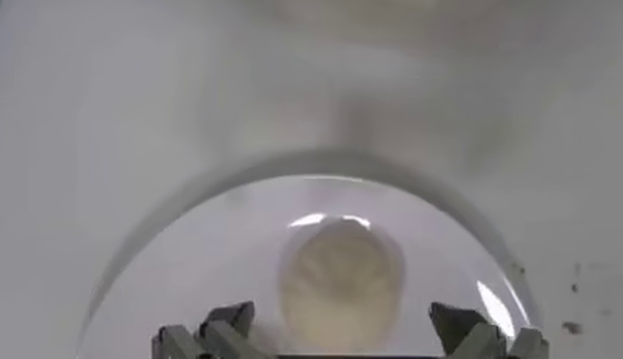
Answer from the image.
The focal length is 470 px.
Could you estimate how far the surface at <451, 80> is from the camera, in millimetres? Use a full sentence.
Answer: Seen from the camera, the surface at <451, 80> lies at a depth of 344 mm.
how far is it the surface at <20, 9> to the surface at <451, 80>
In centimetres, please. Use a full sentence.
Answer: The surface at <20, 9> and the surface at <451, 80> are 31.0 cm apart.
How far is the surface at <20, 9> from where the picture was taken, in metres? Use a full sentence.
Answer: The estimated depth of the surface at <20, 9> from the camera is 0.332 m.
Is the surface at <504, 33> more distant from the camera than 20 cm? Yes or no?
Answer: Yes
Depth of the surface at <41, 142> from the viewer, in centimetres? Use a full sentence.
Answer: Measured from the camera, the surface at <41, 142> is 31.7 cm away.
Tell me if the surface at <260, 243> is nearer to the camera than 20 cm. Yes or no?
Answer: No
